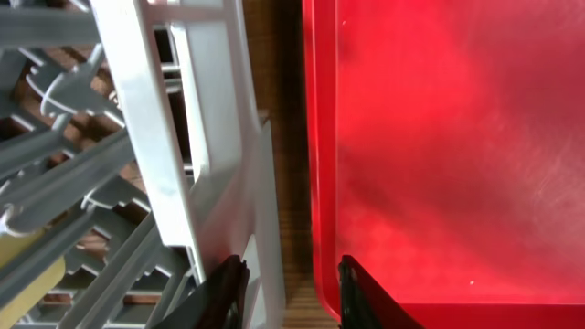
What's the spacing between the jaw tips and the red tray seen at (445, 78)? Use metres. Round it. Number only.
0.12
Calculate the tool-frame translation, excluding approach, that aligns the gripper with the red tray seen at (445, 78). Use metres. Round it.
right: 0.08, up: 0.05
